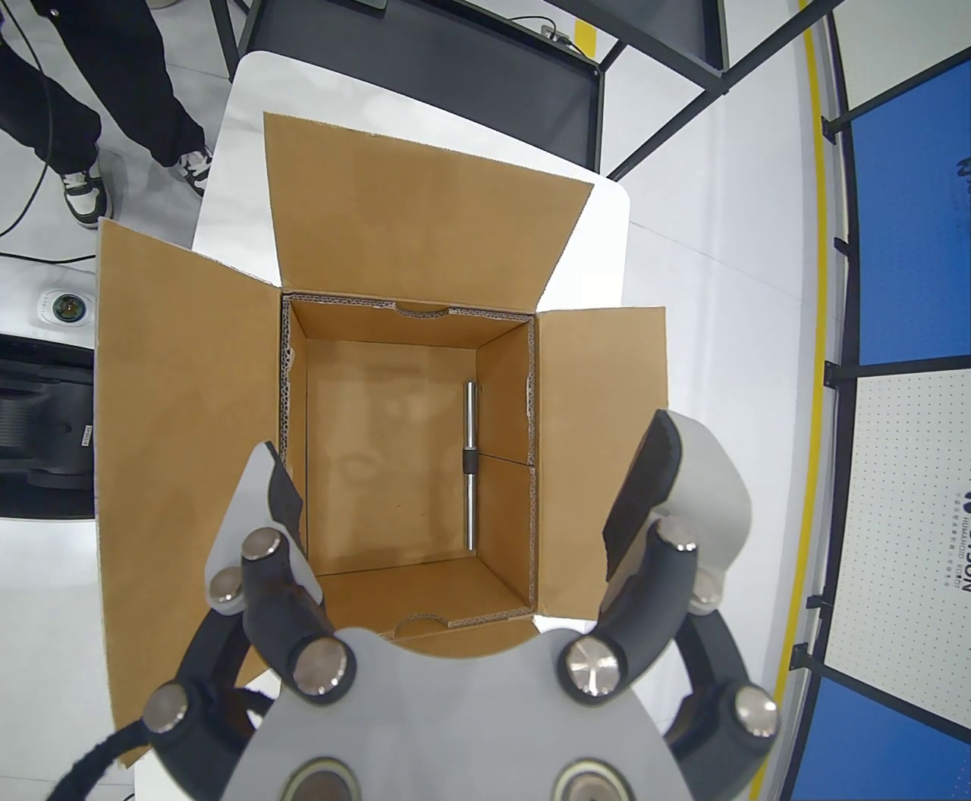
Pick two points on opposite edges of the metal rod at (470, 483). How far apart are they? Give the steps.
True span ≈ 22.4 cm
Edges: (470, 381), (470, 550)
Span in pixels = 550 − 381 = 169 px
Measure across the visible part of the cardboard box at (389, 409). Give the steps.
True span ≈ 41.8 cm
Edges: (96, 424), (665, 396)
Span in pixels = √((665 − 96)² + (424 − 396)²) = 570 px
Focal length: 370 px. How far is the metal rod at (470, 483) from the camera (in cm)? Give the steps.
Distance from the camera = focal length × true span ÷ span in pixels = 370 × 22.4 ÷ 169 = 49.0 cm
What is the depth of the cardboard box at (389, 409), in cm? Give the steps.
Distance from the camera = focal length × true span ÷ span in pixels = 370 × 41.8 ÷ 570 = 27.1 cm
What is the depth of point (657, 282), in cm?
141.2
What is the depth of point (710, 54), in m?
0.523
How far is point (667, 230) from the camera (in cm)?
143.4
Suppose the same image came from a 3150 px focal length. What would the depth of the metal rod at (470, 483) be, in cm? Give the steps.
Distance from the camera = focal length × true span ÷ span in pixels = 3150 × 22.4 ÷ 169 = 417.5 cm
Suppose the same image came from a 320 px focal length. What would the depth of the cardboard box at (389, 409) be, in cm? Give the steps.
Distance from the camera = focal length × true span ÷ span in pixels = 320 × 41.8 ÷ 570 = 23.5 cm
